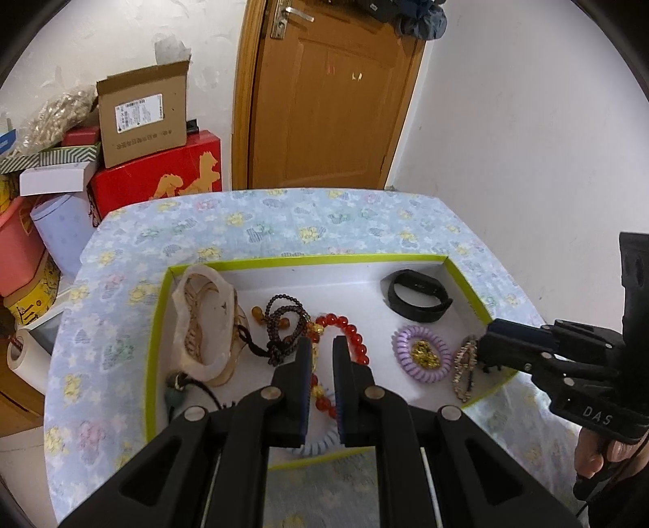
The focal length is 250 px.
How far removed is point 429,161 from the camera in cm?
117.3

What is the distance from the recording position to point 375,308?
22.3cm

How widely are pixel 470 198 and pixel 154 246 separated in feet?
4.24

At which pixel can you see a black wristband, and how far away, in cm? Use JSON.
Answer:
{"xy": [418, 295], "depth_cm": 24.4}

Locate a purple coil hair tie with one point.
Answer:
[422,353]

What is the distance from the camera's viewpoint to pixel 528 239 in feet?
2.76

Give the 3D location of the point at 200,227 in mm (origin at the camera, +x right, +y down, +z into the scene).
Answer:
(-143, -61, 268)

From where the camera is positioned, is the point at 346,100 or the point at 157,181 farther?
the point at 346,100

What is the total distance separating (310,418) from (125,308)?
18.5cm

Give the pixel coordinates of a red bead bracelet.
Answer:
[349, 331]

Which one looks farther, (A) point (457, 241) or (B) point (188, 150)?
(B) point (188, 150)

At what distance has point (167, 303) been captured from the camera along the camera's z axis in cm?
16.3

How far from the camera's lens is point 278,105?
0.72 metres

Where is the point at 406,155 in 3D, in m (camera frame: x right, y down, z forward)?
(0.506, -0.732, 1.294)

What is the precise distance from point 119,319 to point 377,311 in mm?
236

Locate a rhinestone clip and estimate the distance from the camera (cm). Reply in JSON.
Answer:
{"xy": [465, 366], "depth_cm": 17.9}

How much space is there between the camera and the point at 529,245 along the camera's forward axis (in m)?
0.85

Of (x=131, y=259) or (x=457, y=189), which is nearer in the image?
(x=131, y=259)

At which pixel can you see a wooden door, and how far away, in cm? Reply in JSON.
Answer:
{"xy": [329, 94], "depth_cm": 78.7}

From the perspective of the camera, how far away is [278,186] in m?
0.99

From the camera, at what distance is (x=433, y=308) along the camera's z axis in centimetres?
21.3

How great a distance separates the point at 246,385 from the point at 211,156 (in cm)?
67.8
